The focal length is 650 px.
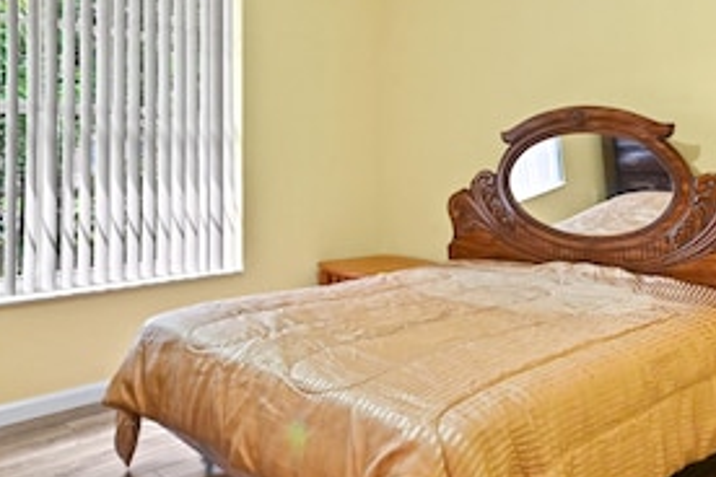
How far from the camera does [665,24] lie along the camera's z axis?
9.90ft

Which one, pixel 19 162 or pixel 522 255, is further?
pixel 522 255

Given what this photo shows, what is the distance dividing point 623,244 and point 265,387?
1.95 metres

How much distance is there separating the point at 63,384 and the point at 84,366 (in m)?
0.12

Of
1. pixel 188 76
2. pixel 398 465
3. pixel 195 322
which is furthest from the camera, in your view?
pixel 188 76

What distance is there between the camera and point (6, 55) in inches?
108

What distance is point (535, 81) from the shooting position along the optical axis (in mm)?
3541

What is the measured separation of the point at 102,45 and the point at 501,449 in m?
2.55

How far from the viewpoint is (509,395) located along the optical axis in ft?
5.55

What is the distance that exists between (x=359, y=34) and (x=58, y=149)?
2119 mm

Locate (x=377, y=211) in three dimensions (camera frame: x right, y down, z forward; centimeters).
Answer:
(12, -21, 445)

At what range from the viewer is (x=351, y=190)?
4276 millimetres

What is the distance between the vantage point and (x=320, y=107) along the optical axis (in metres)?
4.03

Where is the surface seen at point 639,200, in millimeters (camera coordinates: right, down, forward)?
(1282, -197, 3085)

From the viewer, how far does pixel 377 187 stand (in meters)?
4.44

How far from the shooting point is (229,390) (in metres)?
1.98

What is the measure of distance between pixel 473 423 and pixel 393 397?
0.21m

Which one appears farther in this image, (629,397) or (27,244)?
(27,244)

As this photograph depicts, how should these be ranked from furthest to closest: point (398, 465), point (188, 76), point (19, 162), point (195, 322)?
point (188, 76) → point (19, 162) → point (195, 322) → point (398, 465)

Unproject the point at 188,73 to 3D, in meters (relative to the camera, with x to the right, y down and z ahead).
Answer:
(-0.92, -0.89, 3.36)

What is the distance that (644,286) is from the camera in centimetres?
284

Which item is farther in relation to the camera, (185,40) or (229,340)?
(185,40)

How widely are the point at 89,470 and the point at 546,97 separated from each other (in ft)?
9.10
